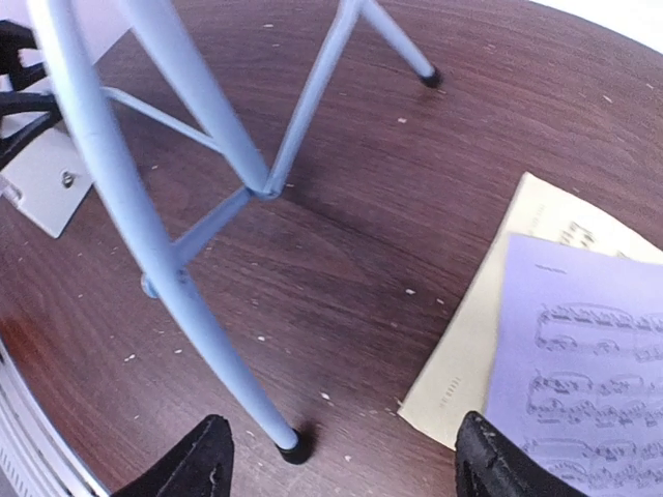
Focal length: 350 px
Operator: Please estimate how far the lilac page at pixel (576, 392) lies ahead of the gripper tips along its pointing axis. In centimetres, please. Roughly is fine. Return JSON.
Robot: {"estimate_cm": 7}
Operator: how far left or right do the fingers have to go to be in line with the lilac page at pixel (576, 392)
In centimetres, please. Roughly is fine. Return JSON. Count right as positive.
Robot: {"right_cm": 16}
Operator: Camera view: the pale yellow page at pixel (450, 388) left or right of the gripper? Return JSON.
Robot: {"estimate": "right"}
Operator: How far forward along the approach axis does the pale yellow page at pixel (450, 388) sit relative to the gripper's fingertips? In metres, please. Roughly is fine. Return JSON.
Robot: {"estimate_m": 0.09}
